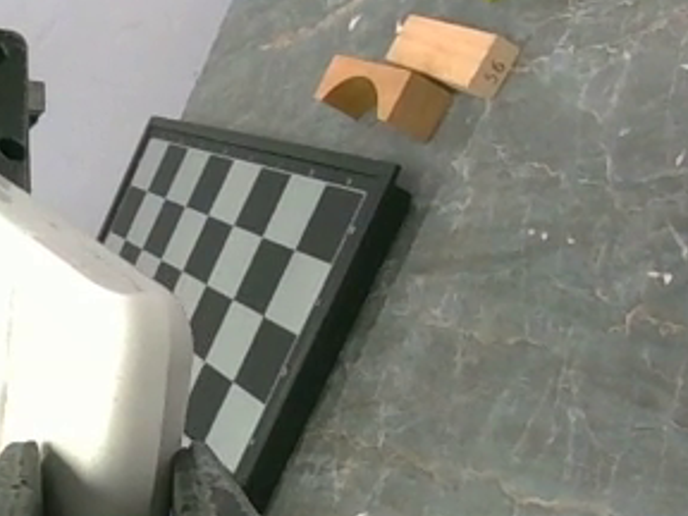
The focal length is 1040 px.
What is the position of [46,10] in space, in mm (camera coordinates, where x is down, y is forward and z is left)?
(-185, 759, 221)

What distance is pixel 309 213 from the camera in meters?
0.510

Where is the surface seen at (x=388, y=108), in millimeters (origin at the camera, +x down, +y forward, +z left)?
(-66, 483, -17)

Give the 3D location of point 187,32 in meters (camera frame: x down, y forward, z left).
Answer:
(-0.173, 0.803, 0.122)

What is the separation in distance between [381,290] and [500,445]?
11.3 centimetres

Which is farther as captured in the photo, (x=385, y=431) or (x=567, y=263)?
(x=385, y=431)

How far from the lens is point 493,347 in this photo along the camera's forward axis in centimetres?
40.8

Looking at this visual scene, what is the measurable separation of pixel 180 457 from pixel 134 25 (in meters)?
0.707

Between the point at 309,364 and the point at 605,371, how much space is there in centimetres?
14.6

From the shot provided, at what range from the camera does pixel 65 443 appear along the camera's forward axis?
135mm

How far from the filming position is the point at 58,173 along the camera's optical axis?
2.576 ft

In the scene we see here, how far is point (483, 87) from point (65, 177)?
0.421m

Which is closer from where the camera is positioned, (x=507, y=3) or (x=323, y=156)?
(x=507, y=3)

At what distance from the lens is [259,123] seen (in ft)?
2.103

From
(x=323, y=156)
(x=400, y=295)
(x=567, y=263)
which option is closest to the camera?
(x=567, y=263)

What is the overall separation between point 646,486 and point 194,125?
0.410 meters

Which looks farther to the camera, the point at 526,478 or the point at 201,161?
the point at 201,161

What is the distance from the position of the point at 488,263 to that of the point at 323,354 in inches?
3.52

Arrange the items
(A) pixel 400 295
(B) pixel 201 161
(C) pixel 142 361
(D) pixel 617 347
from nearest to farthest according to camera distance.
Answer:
1. (C) pixel 142 361
2. (D) pixel 617 347
3. (A) pixel 400 295
4. (B) pixel 201 161

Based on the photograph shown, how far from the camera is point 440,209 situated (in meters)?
0.468

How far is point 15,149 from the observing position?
0.811ft

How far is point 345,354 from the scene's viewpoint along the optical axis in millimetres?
479

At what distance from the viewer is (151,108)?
81.2 centimetres
